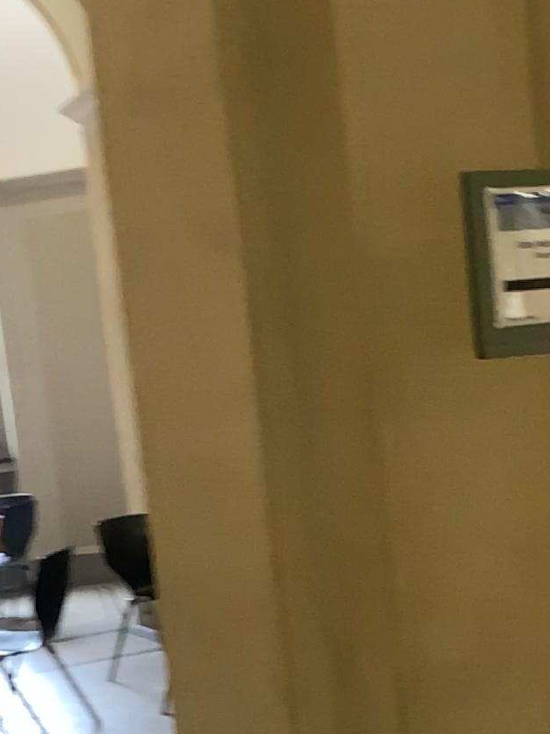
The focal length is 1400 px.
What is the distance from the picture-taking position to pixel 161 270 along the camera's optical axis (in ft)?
12.0

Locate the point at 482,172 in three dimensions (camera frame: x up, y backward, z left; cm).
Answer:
(48, -363, -52)

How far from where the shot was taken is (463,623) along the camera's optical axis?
3.55m

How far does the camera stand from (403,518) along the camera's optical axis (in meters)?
3.51

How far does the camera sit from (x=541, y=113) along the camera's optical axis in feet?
12.7

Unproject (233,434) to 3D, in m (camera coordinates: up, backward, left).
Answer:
(-0.17, -3.46, 0.10)

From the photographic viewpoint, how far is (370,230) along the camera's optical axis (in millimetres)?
3489

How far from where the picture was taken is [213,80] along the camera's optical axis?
3.52 m

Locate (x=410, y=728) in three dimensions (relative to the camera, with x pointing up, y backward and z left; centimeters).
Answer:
(-92, -349, -35)

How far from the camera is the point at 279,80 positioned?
351 centimetres

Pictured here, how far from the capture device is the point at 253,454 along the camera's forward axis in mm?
3454

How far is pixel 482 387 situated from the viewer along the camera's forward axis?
3625mm
